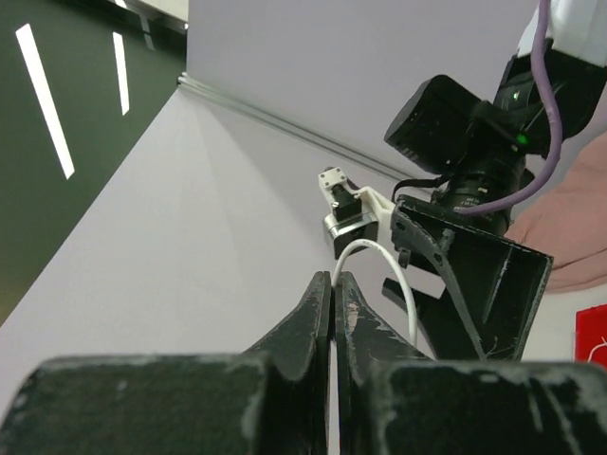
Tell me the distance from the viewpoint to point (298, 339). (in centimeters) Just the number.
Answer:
8.6
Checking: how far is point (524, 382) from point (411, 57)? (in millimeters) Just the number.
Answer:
898
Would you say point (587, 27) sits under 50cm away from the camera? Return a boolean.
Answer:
true
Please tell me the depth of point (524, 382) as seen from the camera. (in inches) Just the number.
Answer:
1.2
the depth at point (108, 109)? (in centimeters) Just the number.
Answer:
300.8
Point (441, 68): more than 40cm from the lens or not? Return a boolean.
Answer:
true
